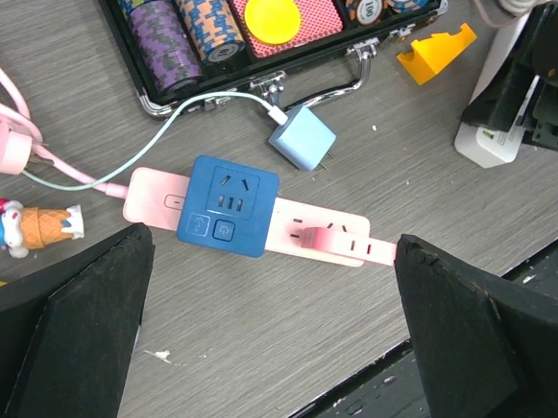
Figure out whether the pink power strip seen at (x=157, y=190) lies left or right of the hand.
left
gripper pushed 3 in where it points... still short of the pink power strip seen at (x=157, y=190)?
yep
